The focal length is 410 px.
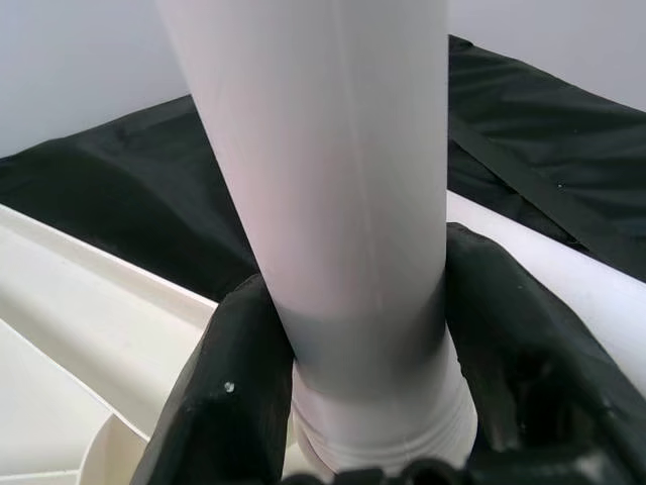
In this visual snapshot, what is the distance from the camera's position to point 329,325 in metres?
0.069

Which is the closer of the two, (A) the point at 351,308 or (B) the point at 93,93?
(A) the point at 351,308

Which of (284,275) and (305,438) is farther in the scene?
(305,438)

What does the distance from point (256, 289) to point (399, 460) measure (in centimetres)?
4.9

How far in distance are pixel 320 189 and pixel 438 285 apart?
0.098 feet

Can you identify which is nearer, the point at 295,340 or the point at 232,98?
the point at 232,98

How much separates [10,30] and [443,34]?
14.64 inches

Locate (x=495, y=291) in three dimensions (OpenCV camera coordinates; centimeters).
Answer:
(2.7, 0.9, 6.5)

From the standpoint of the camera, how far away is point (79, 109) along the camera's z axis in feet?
1.113

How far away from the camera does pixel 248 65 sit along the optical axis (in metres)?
0.052

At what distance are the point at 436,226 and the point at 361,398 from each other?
1.49 inches

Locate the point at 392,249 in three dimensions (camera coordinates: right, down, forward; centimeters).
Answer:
(1.0, 0.2, 6.2)

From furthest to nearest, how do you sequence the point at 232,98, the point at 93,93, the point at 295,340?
the point at 93,93
the point at 295,340
the point at 232,98

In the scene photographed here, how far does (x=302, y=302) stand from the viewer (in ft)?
0.223

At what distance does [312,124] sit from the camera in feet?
0.176

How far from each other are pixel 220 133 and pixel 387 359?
0.048 metres

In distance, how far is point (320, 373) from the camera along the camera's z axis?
0.079 metres

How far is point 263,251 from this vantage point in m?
0.066

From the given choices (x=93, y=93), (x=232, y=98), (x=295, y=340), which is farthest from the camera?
(x=93, y=93)

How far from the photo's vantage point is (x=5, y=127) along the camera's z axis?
33.1 cm

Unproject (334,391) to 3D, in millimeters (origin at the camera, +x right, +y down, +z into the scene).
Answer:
(2, 30, 80)

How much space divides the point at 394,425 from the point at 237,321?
4.1 centimetres

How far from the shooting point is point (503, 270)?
0.221 feet
